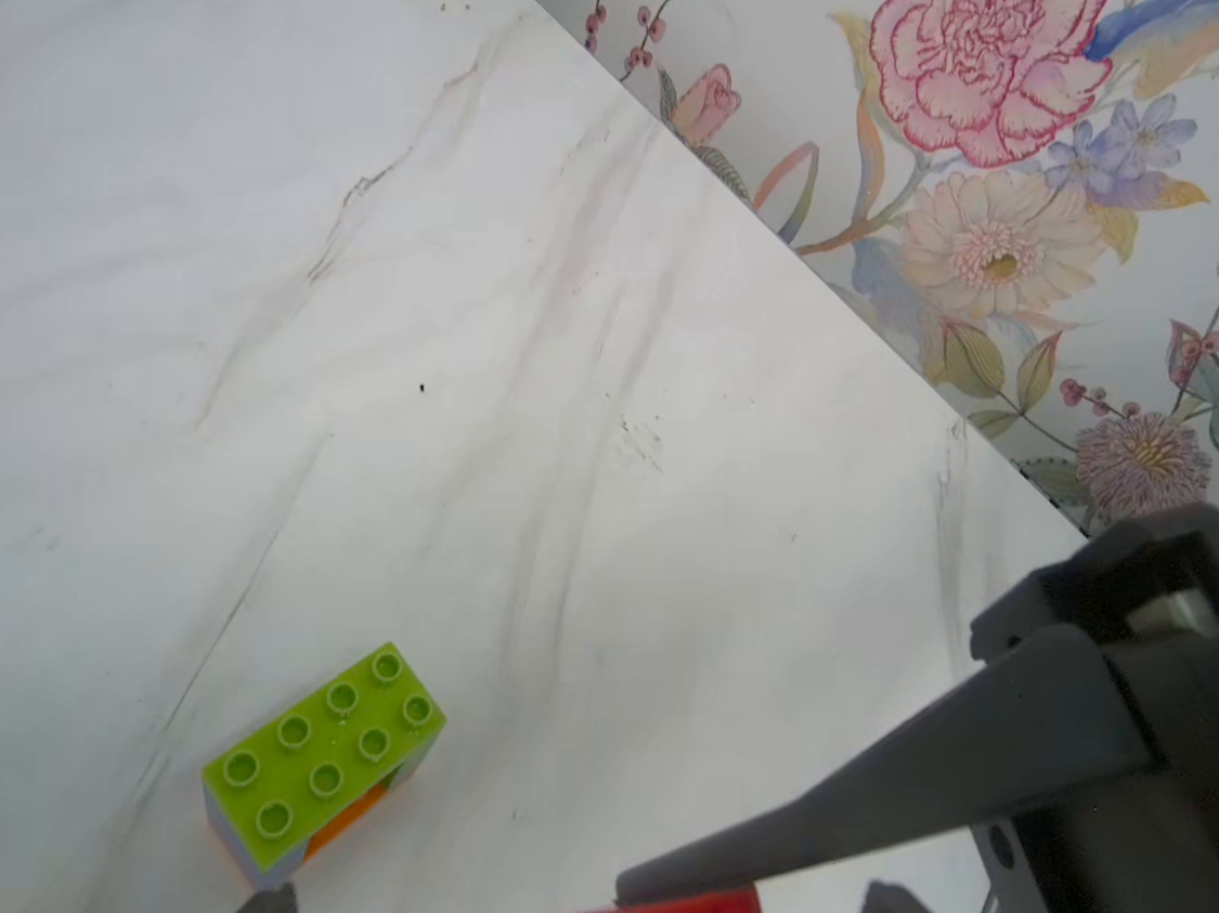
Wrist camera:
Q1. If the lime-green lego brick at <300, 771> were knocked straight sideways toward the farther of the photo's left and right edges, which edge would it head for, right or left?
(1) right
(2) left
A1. 1

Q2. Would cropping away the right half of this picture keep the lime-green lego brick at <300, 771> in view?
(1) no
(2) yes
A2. 2

